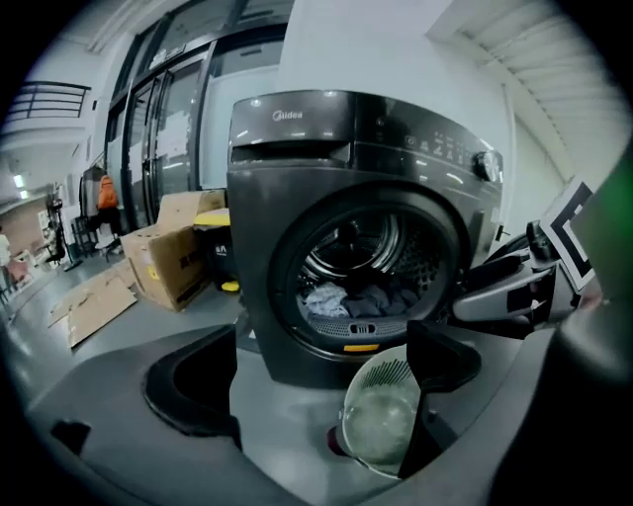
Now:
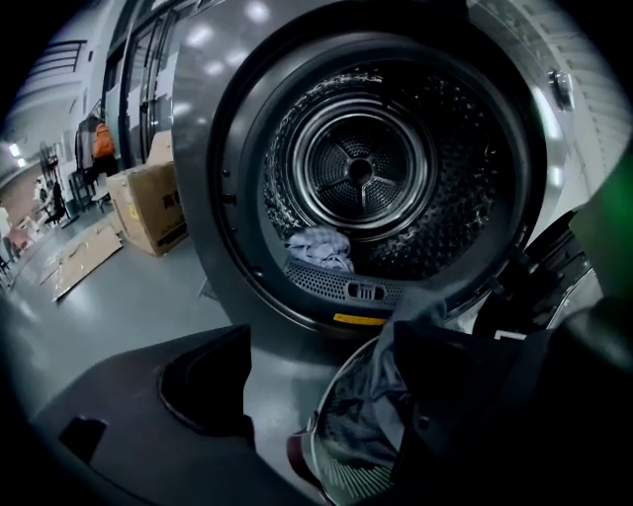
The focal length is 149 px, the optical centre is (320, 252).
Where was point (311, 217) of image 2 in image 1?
[315, 273]
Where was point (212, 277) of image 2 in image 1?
[259, 335]
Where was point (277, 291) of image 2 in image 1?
[306, 337]
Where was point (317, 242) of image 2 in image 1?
[325, 298]
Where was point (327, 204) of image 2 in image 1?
[325, 259]
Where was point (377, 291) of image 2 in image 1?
[370, 327]
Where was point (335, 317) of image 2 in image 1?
[345, 348]
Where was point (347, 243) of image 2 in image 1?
[345, 294]
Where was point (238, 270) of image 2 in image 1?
[283, 328]
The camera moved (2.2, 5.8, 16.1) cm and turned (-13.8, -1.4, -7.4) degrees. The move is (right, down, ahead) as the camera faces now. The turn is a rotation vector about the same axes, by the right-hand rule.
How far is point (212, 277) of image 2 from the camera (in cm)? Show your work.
Match in image 1: (259, 335)
Lens distortion: too large to triangulate
Depth ~ 22.7 cm
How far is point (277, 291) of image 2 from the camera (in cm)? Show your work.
Match in image 1: (306, 337)
Lens distortion: too large to triangulate
Depth ~ 23.8 cm
